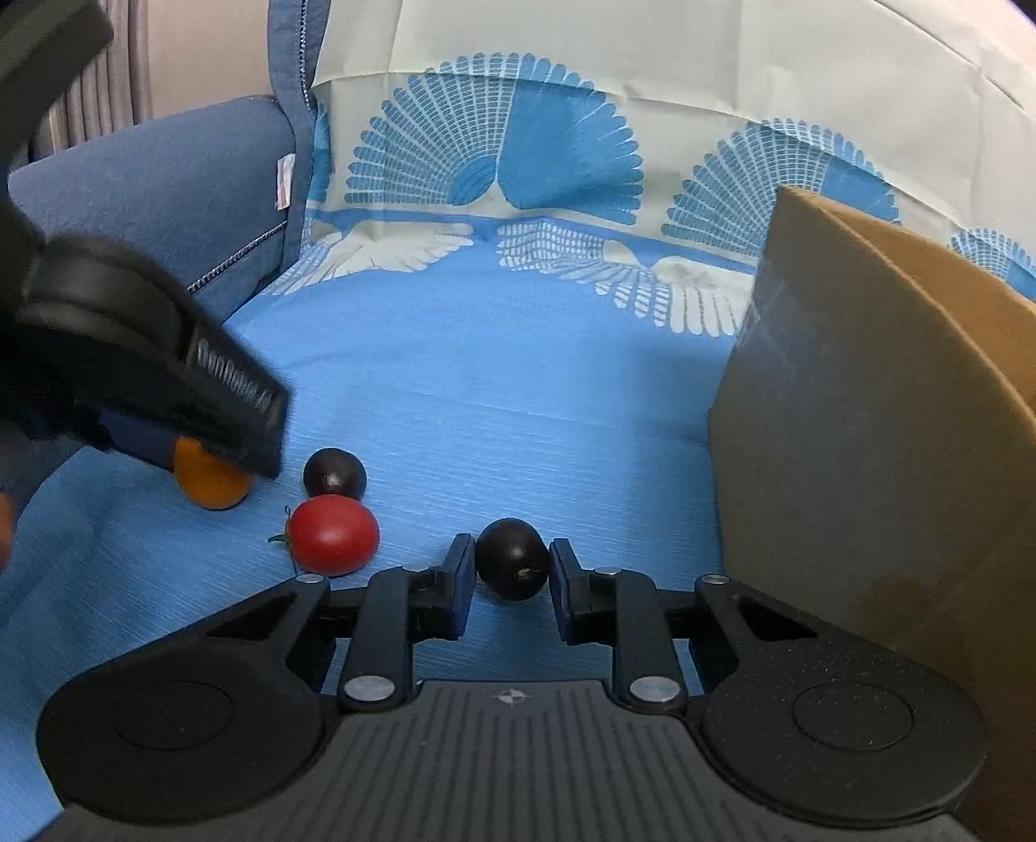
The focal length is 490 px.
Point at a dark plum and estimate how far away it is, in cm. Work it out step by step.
Position in the image: (512, 559)
Endpoints: (483, 530), (542, 589)
Size in the image = √((542 - 483)² + (589 - 530)²) = 83 px
Physical size ≈ 2.5 cm
Depth = focal length · physical size / size in the image = 490 · 2.5 / 83 = 14.8 cm
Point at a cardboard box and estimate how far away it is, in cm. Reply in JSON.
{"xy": [875, 421], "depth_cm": 9.8}
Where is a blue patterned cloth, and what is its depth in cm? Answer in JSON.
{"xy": [518, 389], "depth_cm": 25.8}
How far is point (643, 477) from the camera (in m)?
0.220
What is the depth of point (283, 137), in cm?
35.0
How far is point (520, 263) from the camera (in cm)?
38.8
